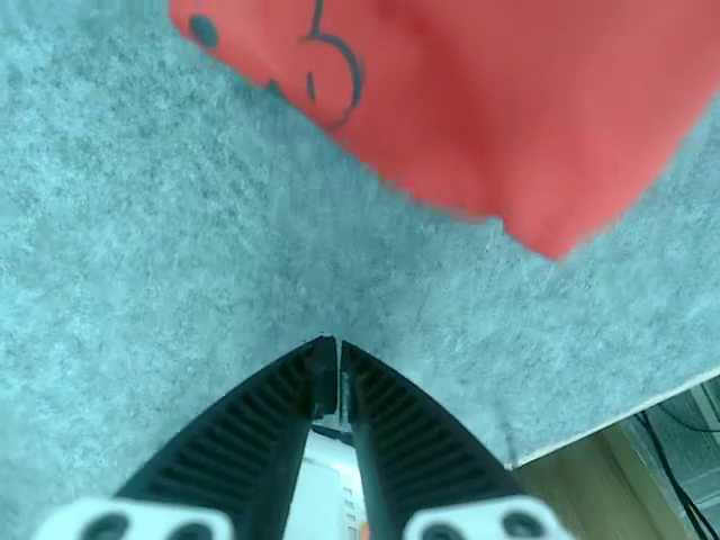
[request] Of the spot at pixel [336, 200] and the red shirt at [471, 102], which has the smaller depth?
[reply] the red shirt at [471, 102]
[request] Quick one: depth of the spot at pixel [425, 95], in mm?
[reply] about 141 millimetres
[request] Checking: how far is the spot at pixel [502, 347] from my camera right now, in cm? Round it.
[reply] about 23 centimetres
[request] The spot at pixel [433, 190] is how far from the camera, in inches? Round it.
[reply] about 6 inches
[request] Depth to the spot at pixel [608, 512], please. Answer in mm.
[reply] about 346 millimetres
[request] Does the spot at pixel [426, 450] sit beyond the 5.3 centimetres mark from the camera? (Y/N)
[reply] Y
